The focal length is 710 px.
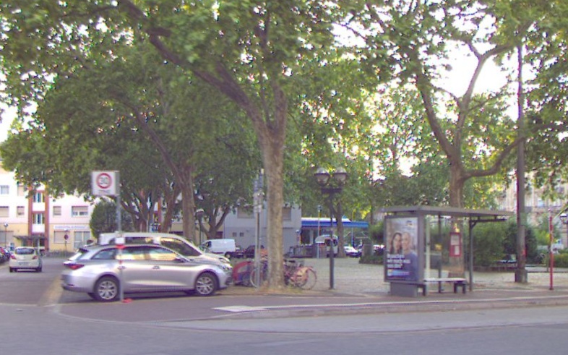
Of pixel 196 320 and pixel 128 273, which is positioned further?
pixel 128 273

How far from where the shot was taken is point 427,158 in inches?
2867

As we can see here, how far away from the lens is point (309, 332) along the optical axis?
10.5 m

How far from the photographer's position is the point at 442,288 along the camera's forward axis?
20.7 meters

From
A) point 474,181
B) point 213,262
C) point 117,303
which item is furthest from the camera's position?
point 474,181

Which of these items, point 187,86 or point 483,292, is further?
point 187,86

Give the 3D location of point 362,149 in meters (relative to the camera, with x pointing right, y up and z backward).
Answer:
(8.29, 2.87, -79.00)

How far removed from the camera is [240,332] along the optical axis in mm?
10283

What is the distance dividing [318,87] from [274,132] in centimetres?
1534

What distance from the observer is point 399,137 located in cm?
7698

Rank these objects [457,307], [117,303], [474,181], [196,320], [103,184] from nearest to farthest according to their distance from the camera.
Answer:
[196,320], [117,303], [457,307], [103,184], [474,181]

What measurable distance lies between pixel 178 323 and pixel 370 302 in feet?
20.9

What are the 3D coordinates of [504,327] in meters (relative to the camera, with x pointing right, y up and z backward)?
(3.59, -2.39, -12.08)

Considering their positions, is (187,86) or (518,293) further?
(187,86)

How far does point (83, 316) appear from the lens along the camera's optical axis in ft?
39.2

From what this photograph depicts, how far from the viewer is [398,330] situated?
1128 centimetres

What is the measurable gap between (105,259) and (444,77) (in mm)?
16362

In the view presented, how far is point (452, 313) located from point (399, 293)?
3624mm

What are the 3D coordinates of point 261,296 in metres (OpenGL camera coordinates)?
(-0.53, -2.53, -15.63)

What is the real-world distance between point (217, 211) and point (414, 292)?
61.6 metres

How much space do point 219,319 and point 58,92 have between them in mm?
28277

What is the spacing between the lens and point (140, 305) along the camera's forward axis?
45.7 feet

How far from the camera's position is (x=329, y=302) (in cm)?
1577
